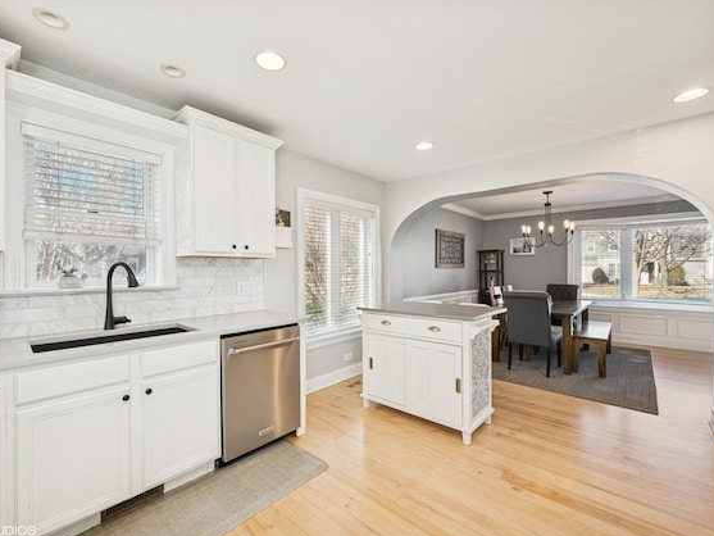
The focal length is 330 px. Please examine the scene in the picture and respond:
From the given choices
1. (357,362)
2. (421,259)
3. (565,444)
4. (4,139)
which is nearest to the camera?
(4,139)

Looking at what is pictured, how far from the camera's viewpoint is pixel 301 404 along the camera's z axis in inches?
101

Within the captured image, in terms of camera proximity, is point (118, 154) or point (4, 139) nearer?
point (4, 139)

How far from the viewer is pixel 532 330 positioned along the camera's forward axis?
4.16 meters

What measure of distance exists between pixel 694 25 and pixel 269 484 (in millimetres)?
3306

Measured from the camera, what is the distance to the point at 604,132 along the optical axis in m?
2.93

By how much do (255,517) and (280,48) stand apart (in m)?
2.51

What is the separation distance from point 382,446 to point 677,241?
6.25m

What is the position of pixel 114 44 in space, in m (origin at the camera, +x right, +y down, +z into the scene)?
(-1.29, -1.18, 1.70)

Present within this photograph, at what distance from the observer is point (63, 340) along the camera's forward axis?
1.76 metres

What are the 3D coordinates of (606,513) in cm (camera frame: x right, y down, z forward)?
(132, 130, 184)

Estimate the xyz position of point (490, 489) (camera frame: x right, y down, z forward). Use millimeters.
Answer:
(782, 1310, 2015)

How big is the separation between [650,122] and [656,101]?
0.37 m

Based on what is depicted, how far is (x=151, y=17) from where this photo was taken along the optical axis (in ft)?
5.02

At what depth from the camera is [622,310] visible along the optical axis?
19.0 feet

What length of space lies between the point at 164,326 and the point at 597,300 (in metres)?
6.95

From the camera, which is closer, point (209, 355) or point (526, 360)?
point (209, 355)

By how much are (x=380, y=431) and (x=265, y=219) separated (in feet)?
6.35

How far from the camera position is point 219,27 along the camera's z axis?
1615mm

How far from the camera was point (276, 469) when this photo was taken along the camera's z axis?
7.01ft

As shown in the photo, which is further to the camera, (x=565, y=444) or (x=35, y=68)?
(x=565, y=444)

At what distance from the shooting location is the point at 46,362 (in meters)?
1.43

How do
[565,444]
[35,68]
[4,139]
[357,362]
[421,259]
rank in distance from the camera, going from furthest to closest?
[421,259] → [357,362] → [565,444] → [35,68] → [4,139]
